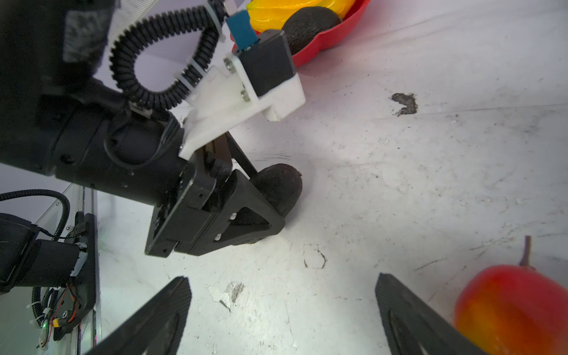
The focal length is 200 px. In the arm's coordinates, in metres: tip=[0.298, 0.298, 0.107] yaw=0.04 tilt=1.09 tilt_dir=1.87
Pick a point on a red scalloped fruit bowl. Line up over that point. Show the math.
Red scalloped fruit bowl: pixel (330, 37)
Where the gripper would land: (327, 293)
Offset right in the picture ≈ 0.049 m
Offset up in the picture ≈ 0.250 m
Picture right, in the arm's axes = (cos(yaw), sin(yaw)) = (cos(0.04), sin(0.04)) = (0.999, 0.040)
Picture up, in the arm's axes = (-sin(yaw), cos(yaw)) = (-0.040, 0.999)
Move = offset right · picture right + offset up · picture up = 0.049 · (0.999, 0.040) + 0.250 · (-0.040, 0.999) = (0.039, 0.252) m
New position = tip + move = (0.298, 0.298) + (0.039, 0.252) = (0.337, 0.550) m
Length of the move = √(0.039² + 0.252²) = 0.255 m
Lined up before moving (within 0.02 m)? 0.255 ≥ 0.02, so no
